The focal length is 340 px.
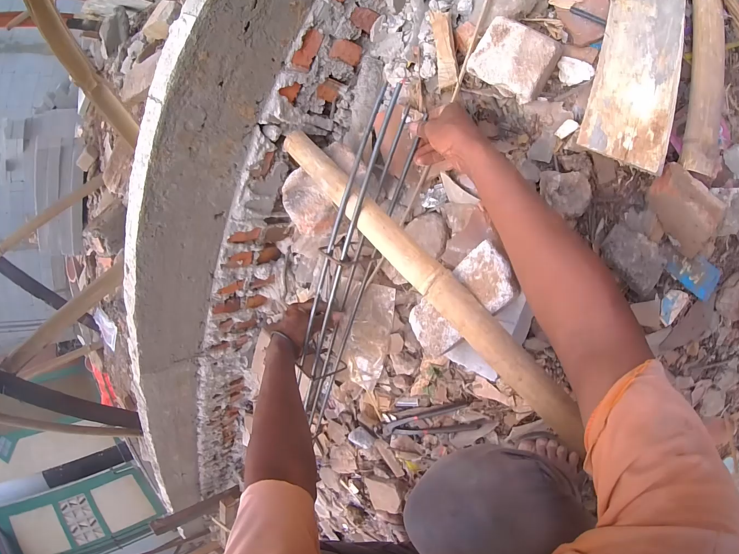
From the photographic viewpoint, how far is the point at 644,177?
0.334 metres

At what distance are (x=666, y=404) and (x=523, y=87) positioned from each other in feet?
1.263

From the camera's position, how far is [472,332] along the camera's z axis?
370 mm

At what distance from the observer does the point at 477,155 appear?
1.136ft

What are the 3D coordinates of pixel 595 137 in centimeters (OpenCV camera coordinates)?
(27.8, -17.2, 32.3)

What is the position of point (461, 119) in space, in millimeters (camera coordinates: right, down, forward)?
(110, -193, 370)

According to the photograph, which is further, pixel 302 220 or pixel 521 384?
pixel 302 220

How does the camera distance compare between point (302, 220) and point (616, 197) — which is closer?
point (616, 197)

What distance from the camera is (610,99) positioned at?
0.296m

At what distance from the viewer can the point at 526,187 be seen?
0.311 meters

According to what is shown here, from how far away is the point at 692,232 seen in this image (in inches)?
10.59

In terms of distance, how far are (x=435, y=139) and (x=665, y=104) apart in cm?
30.2

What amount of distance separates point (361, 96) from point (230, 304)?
1.657ft

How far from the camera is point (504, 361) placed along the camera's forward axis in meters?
0.349

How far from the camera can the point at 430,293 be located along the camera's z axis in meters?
0.394

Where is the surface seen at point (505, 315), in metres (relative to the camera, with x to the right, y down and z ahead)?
(0.171, 0.050, 0.402)

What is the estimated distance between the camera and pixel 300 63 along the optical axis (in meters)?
0.448

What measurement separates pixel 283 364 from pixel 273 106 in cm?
40.0

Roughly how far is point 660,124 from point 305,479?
0.600m

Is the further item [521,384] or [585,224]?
[585,224]

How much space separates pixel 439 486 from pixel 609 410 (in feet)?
0.470
